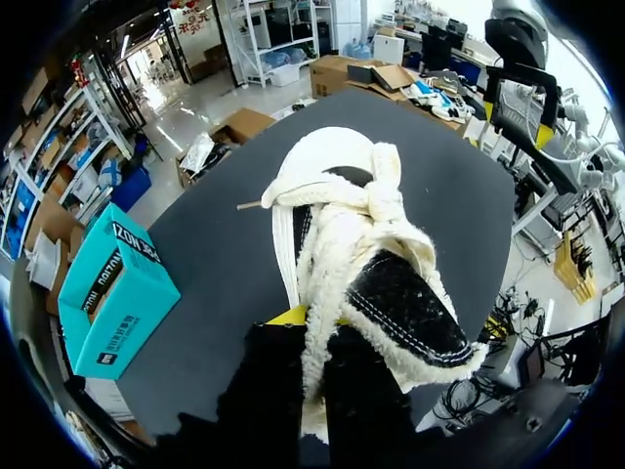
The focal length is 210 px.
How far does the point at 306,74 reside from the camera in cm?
253.8

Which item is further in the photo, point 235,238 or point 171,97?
point 171,97

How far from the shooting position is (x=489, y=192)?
14.76 inches

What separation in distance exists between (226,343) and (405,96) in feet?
4.977

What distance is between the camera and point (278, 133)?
516 millimetres

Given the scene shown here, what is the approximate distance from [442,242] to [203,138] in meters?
1.406

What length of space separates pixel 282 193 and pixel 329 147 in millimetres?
43

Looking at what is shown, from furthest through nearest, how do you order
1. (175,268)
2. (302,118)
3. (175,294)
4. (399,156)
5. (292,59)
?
(292,59), (302,118), (399,156), (175,268), (175,294)

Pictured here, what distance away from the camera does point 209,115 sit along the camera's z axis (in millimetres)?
2147

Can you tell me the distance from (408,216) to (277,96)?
2538mm

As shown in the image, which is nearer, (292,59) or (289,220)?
(289,220)

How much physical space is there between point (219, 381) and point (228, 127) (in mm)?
1560

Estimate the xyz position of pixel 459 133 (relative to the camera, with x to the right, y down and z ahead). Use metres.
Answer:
(0.954, -0.630, 1.004)

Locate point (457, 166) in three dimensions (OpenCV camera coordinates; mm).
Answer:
(367, -160, 420)

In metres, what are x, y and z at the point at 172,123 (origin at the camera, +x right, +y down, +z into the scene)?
(-2.146, -1.591, 2.265)

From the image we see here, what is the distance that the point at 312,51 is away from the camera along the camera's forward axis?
2.493 metres

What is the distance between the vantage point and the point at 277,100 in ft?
6.972

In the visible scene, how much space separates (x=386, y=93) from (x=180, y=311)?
4.784ft

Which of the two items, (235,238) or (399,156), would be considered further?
(399,156)

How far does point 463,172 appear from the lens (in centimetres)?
41.0

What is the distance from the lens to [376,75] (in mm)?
1038

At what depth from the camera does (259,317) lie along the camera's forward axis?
11.75 inches

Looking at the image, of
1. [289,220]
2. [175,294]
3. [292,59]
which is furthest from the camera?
[292,59]
